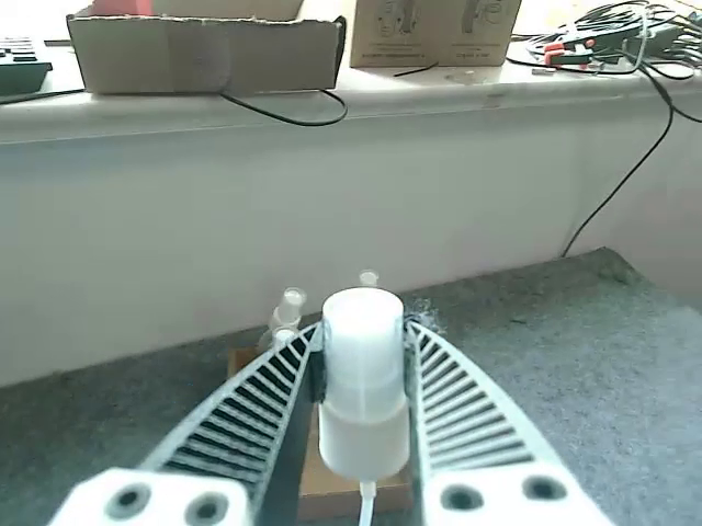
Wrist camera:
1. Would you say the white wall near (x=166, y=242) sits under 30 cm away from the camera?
No.
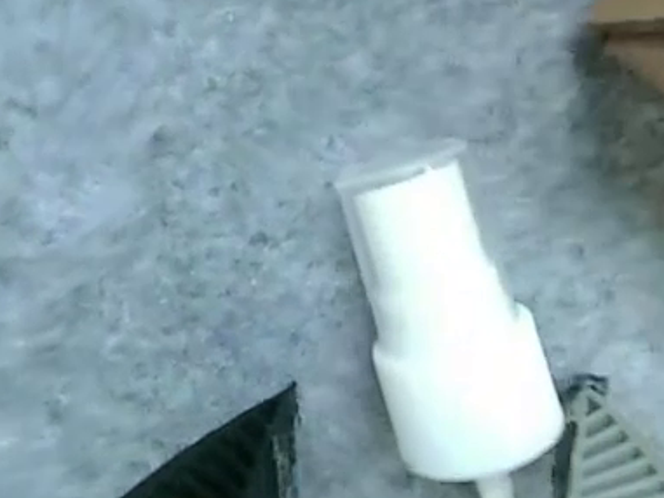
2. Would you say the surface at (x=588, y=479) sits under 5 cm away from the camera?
No.
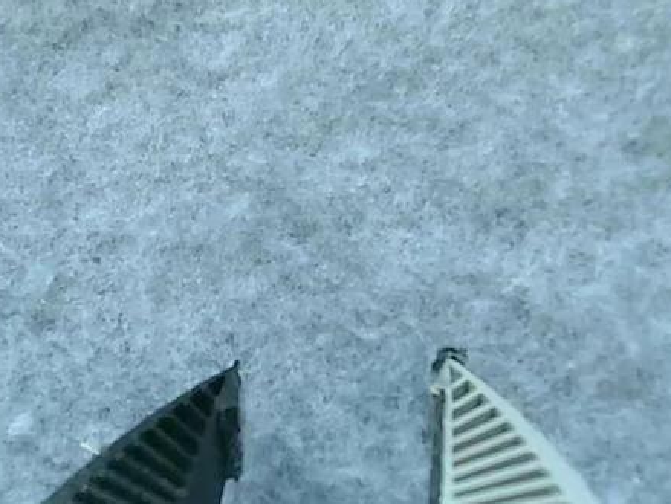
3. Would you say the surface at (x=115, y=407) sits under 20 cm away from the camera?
Yes.
